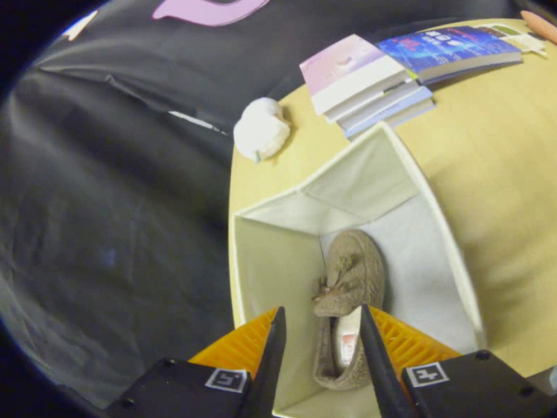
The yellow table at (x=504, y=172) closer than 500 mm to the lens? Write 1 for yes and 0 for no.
1
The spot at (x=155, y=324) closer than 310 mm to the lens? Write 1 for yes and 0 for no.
0
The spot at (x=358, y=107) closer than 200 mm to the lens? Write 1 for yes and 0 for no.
0
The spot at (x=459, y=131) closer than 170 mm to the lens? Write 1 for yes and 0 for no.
0
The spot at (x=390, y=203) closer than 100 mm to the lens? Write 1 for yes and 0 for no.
0
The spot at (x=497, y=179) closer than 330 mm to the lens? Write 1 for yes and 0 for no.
1
